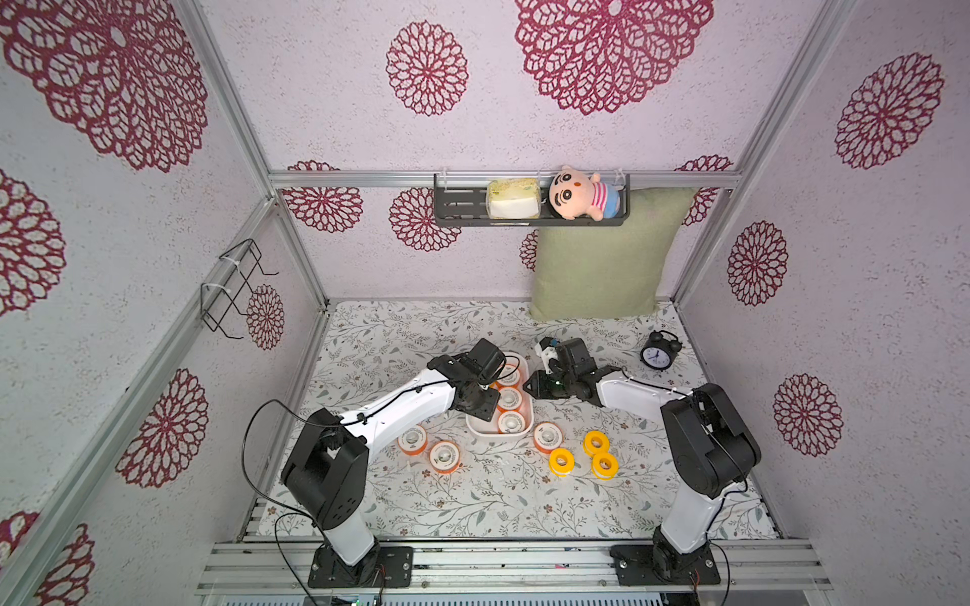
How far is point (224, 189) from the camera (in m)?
0.809
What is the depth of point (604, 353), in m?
1.110
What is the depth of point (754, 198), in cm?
94.5
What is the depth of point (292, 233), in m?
1.054
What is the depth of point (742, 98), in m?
0.839
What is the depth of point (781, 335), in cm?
85.1
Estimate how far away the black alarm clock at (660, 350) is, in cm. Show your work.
Opposite edges: (651, 367), (670, 332)
Real size ≈ 11.2 cm
Size in the image = √((670 − 651)² + (367 − 332)²) = 40 px
Focal length ≈ 380 px
Depth = focal length × real size / size in the image = 380 × 11.2 / 40 = 106.4 cm
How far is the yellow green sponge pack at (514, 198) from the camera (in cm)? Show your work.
Opposite edges: (486, 198), (541, 198)
Real size ≈ 13.3 cm
Size in the image = 541 − 486 = 55 px
Depth = focal length × real size / size in the image = 380 × 13.3 / 55 = 91.9 cm
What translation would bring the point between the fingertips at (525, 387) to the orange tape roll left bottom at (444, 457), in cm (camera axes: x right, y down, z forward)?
-20.1, 16.0, -6.5
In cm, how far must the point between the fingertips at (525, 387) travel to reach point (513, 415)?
7.9
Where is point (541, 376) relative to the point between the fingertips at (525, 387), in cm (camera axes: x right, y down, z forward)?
2.8, -3.6, -9.6
